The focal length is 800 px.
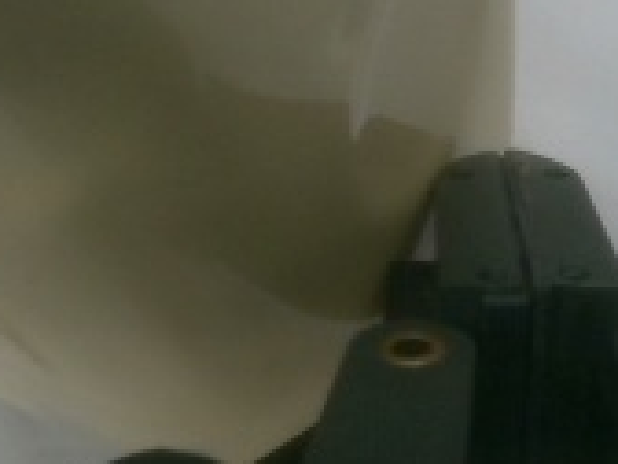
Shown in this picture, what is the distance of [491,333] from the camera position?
0.077 m

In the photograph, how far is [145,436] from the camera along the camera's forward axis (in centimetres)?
11.5

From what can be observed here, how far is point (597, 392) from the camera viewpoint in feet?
0.247

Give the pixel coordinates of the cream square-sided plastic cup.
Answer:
[108, 12]

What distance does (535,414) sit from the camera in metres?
0.079

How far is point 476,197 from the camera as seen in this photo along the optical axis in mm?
98

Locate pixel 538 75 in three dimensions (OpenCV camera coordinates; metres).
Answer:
(0.048, -0.032, 0.160)

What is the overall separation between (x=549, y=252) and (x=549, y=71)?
0.290ft

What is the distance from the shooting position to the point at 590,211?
0.090 m

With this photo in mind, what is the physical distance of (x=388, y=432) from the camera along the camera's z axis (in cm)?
6.2

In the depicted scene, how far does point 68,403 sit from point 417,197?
0.172 ft

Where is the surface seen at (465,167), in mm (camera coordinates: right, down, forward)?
(23, -9, 113)

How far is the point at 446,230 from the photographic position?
89mm
